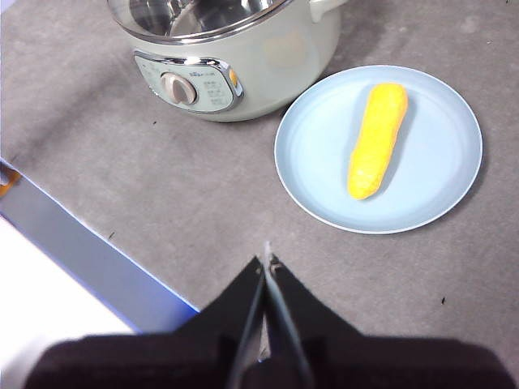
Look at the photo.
(1) If told to leave out the narrower object, which of the plate near (x=433, y=168) or the knob would you keep?
Solution: The plate
(2) A tray lid slides in from the camera's right side. Which is hidden last: the yellow corn or the lid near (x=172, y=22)?
Solution: The lid
(3) Starting at the middle of the photo, does the path to the yellow corn head away from or towards the left border?
Solution: Away from
(4) Two boxes are each made to snugly fit one item, the knob or the plate near (x=433, y=168). Which box is made for the plate near (x=433, y=168), the bigger box or the smaller box?
Solution: The bigger box
(5) Suppose a fan blew on the knob from the side that faces the centre of the picture. Which way would it get pushed, right or left?
Solution: Left
(6) Could the gripper sweep through the whole right half of the photo and hit the lid?
Solution: No
